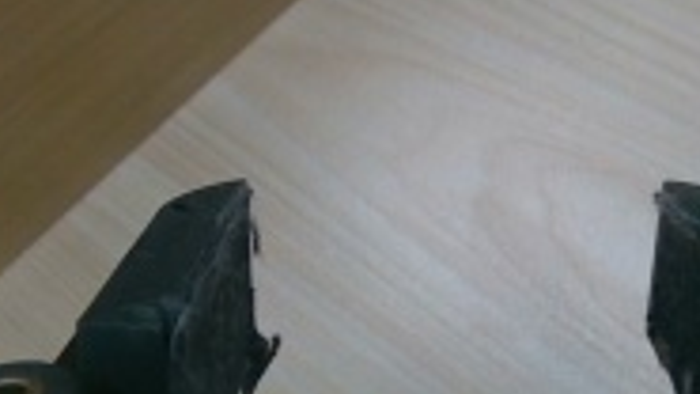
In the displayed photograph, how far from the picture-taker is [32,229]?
16.4cm

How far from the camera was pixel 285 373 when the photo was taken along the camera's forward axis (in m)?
0.153

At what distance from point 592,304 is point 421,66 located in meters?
0.067

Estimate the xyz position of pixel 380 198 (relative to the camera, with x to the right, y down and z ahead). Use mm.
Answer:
(6, 0, 171)

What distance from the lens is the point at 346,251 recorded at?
0.542 feet

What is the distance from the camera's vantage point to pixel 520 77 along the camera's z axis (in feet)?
0.614

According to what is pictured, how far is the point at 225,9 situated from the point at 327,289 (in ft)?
0.213

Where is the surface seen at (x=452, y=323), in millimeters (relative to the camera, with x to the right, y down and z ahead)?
(20, 24, 157)

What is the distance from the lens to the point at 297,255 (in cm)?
16.5

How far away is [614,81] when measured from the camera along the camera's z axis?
18.6cm

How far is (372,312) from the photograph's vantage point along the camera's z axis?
15.8 centimetres

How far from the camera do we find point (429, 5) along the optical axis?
0.199 meters

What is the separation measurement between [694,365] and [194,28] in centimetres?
12.2

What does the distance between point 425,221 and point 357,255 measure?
0.63 inches

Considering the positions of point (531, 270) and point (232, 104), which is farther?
point (232, 104)

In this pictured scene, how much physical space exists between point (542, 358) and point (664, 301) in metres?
0.062

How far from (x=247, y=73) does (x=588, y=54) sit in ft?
0.260

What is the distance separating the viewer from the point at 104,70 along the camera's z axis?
15.6cm

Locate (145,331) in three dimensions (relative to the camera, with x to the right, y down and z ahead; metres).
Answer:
(-0.017, 0.011, 0.069)
